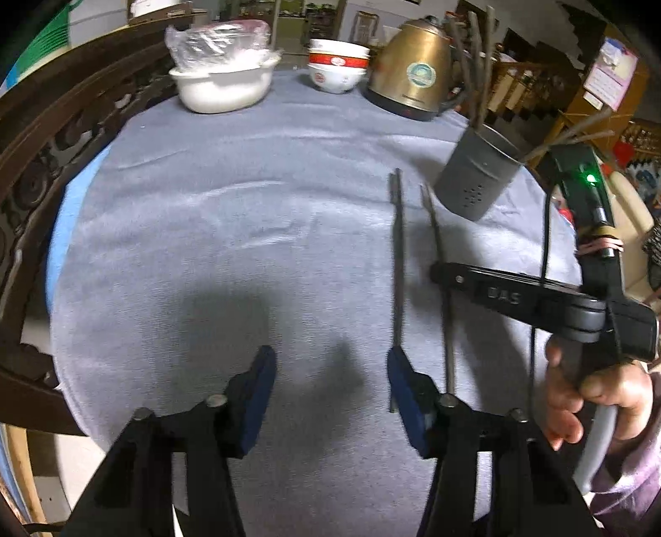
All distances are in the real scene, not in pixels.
- direct distance the point at (312,246)–the point at (320,172): 4 inches
- spatial distance the point at (466,195) to the point at (165,342): 12 inches
- foreground pick, the point at (165,342) vs the point at (320,172): the point at (165,342)
- direct distance the point at (373,209)–the point at (301,418): 8 inches
- lens-to-point at (301,418) distance: 5 inches
- the point at (148,303) vs the point at (373,209) nearer: the point at (148,303)
- measured depth of the point at (466,195): 10 inches
- lens-to-point at (312,246) distance: 8 inches
